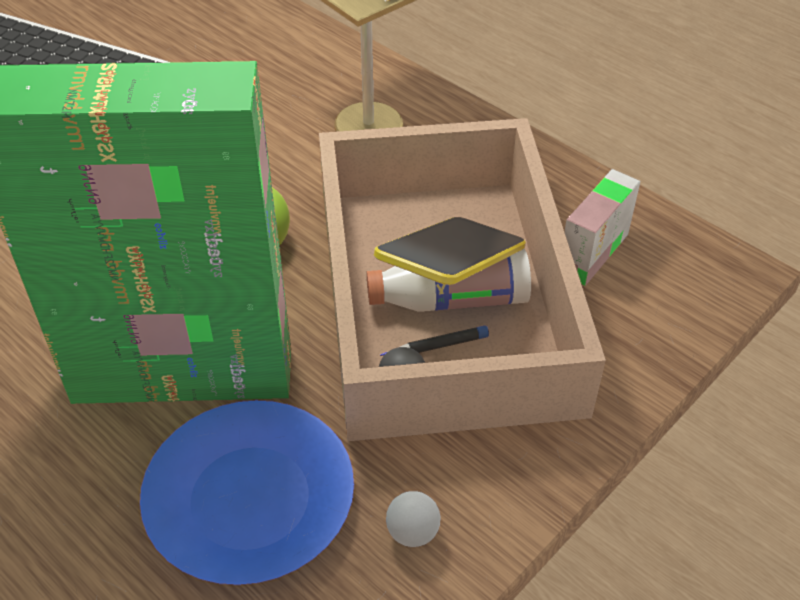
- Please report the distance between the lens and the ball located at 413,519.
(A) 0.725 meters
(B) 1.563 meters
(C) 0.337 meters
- (A) 0.725 meters
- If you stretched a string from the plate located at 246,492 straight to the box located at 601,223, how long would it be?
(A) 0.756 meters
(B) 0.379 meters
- (B) 0.379 meters
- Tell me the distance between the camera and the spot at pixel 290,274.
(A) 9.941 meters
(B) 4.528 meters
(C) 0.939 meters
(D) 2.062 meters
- (C) 0.939 meters
